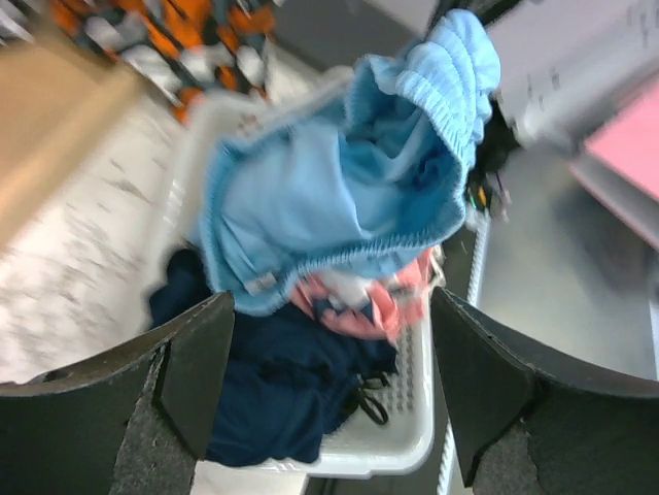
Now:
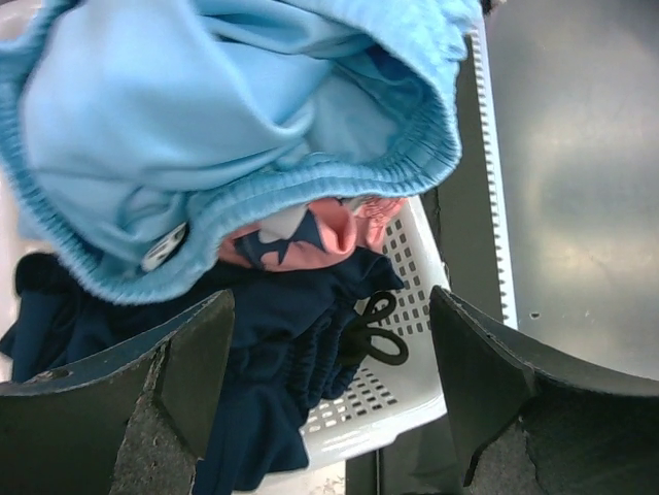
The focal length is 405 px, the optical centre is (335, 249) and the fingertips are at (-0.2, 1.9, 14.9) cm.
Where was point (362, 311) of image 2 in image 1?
[359, 382]
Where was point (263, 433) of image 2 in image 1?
[305, 423]
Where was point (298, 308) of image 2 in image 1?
[337, 357]
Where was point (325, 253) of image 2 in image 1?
[372, 324]
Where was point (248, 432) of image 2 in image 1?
[299, 417]
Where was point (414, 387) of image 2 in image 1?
[390, 442]
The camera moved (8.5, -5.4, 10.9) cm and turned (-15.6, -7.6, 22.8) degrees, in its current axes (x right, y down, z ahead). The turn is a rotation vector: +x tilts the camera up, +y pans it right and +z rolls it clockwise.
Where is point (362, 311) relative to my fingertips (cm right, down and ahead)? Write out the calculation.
In image 1: (359, 382)
Lens distortion: small
Without the rotation = (359, 382) rotated by (15.6, 7.6, -22.8) degrees = (438, 242)
Disparity in x = 438 - 362 = 76 px
Pixels from centre = 438 - 335 = 103 px
Depth = (focal length * move right - pixels from centre * move ahead) / disparity = (405 * 8.5 - 103 * 10.9) / 76 = (3442.5 - 1122.7) / 76 = 2319.8 / 76 = 30.5 cm
Right of the camera = (x - centre x) * depth / focal length = (362 - 335) * 30.5 / 405 = 2.0 cm
Down from the camera = (y - centre y) * depth / focal length = (311 - 249) * 30.5 / 405 = 4.7 cm
From the fingertips = (right, down, depth) - fingertips = (2.0, 4.7, 30.5) - (-0.2, 1.9, 14.9) = (2.2, 2.8, 15.6) cm
Between the fingers? no
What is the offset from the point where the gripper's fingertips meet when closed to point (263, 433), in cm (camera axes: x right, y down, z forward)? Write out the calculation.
In image 1: (305, 423)
Lens distortion: small
Without the rotation = (305, 423) rotated by (15.6, 7.6, -22.8) degrees = (402, 295)
Disparity in x = 402 - 263 = 139 px
Pixels from centre = 402 - 335 = 67 px
Depth = (focal length * move right - pixels from centre * move ahead) / disparity = (405 * 8.5 - 67 * 10.9) / 139 = (3442.5 - 730.3) / 139 = 2712.2 / 139 = 19.5 cm
Right of the camera = (x - centre x) * depth / focal length = (263 - 335) * 19.5 / 405 = -3.5 cm
Down from the camera = (y - centre y) * depth / focal length = (433 - 249) * 19.5 / 405 = 8.9 cm
From the fingertips = (right, down, depth) - fingertips = (-3.5, 8.9, 19.5) - (-0.2, 1.9, 14.9) = (-3.3, 7.0, 4.6) cm
Between the fingers? no
